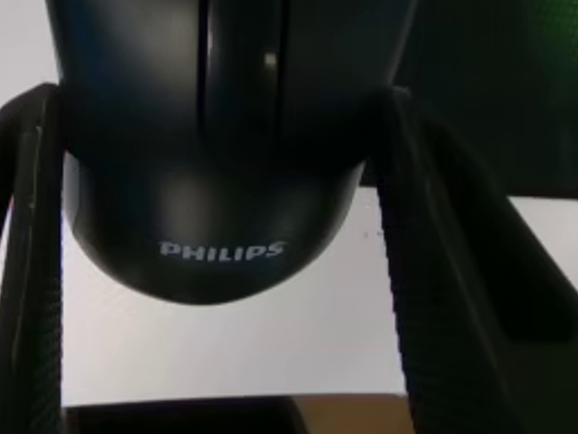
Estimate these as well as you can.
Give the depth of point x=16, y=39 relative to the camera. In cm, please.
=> roughly 22.3 cm
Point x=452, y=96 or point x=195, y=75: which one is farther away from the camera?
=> point x=452, y=96
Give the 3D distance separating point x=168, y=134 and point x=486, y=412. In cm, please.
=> roughly 5.6 cm
